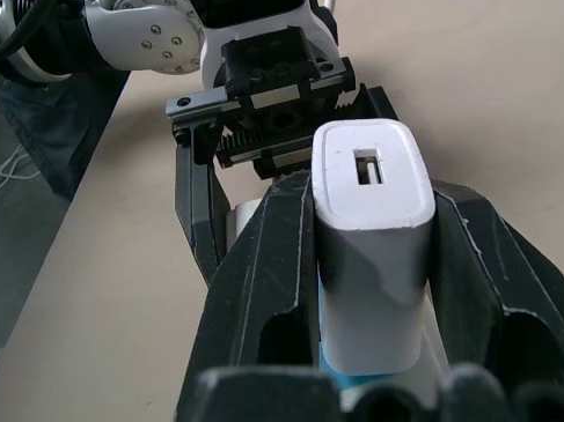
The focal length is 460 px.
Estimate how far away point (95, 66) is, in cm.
27.9
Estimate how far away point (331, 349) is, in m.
0.097
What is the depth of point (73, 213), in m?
0.265
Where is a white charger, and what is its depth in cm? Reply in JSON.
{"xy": [374, 201], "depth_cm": 8.2}
